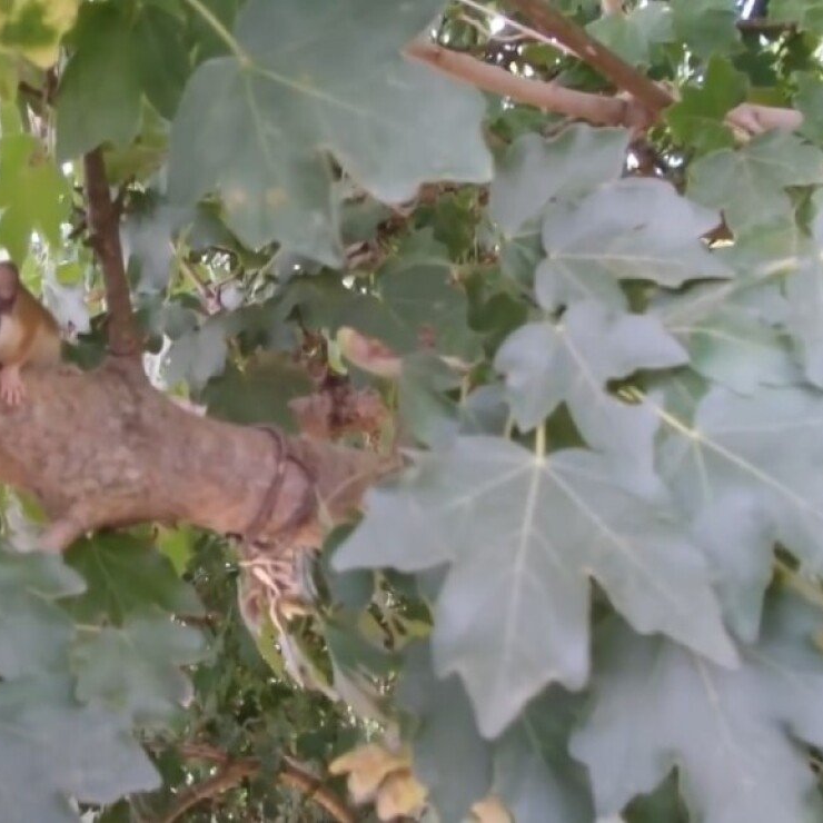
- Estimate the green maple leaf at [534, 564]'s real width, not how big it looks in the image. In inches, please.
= 3.8
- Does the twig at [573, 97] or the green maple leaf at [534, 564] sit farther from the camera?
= twig
